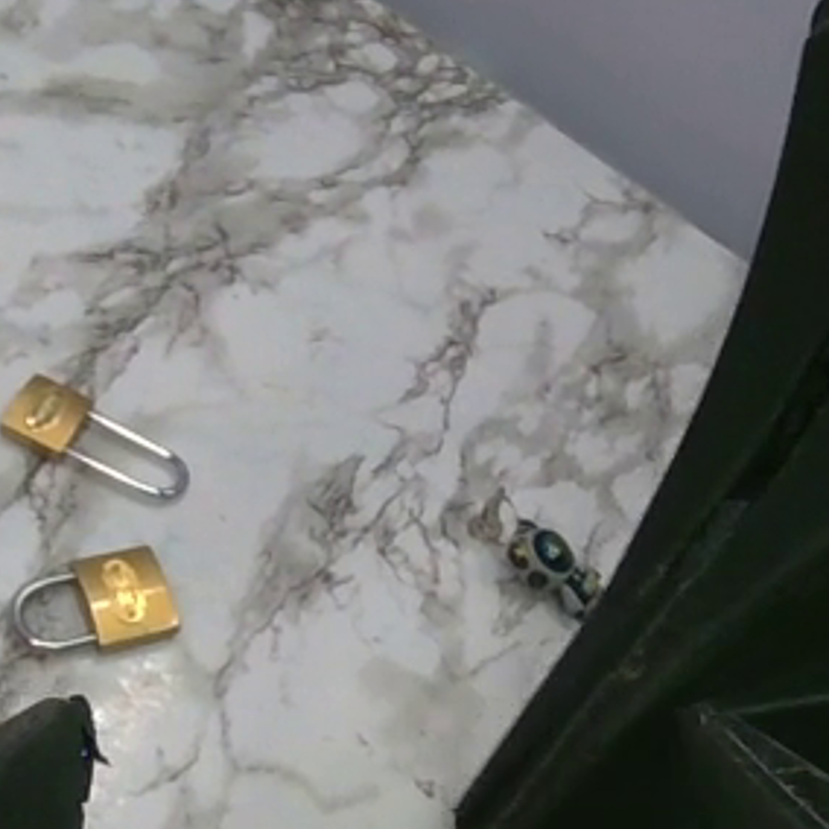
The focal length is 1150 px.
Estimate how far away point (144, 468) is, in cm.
46.5
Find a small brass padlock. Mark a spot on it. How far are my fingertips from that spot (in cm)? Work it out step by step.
Where the fingertips would meet: at (376, 733), depth ≈ 14.9 cm
Small brass padlock: at (129, 602), depth ≈ 42.2 cm
Forward = object depth - fingertip depth = 42.2 - 14.9 = 27.3 cm
Right of the fingertips ≈ -10.3 cm
Down from the fingertips ≈ -1.4 cm
Total distance = √(forward² + right² + down²) = √(27.3² + (-10.3)² + (-1.4)²) = 29.2 cm
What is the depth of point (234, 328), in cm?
51.7
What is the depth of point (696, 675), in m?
0.145
